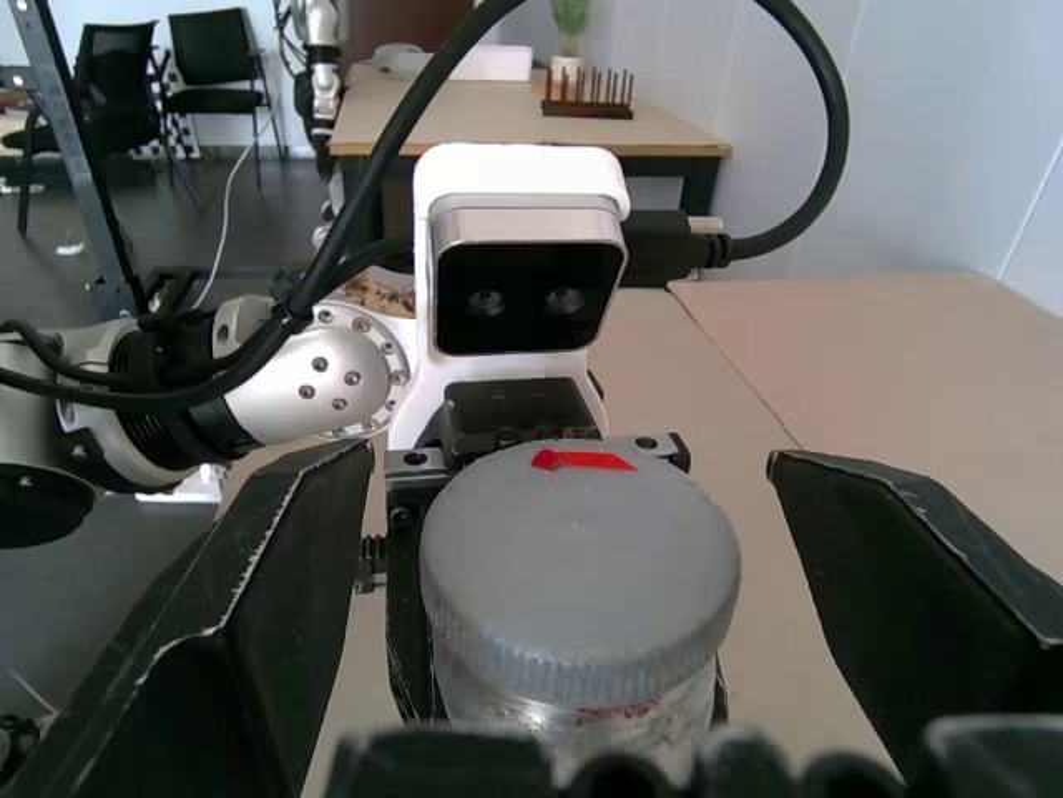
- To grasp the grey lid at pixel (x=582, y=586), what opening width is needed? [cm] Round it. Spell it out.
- four centimetres
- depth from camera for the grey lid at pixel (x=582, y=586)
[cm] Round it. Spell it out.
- nine centimetres
